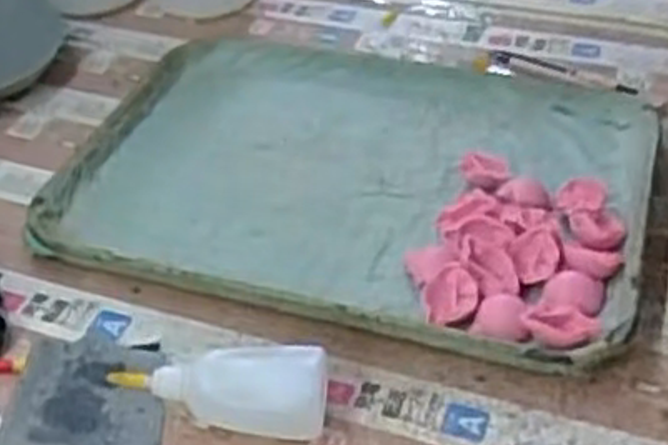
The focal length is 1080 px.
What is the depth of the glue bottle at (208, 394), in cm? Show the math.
Endpoints: (106, 379), (328, 379)
Actual size ≈ 10.6 cm
Size in pixels = 328 − 106 = 222 px
Distance from the camera = focal length × actual size ÷ size in pixels = 1080 × 10.6 ÷ 222 = 51.6 cm
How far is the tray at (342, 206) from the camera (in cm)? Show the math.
Endpoints: (37, 194), (640, 296)
Actual size ≈ 37.9 cm
Size in pixels = √((640 − 37)² + (296 − 194)²) = 612 px
Distance from the camera = focal length × actual size ÷ size in pixels = 1080 × 37.9 ÷ 612 = 66.9 cm
